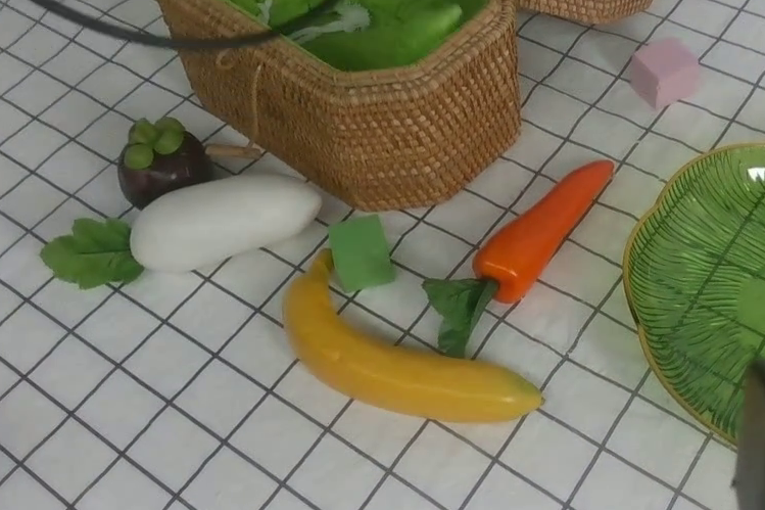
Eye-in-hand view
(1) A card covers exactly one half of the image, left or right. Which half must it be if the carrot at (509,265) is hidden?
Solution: right
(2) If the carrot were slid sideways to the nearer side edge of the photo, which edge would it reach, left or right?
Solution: right
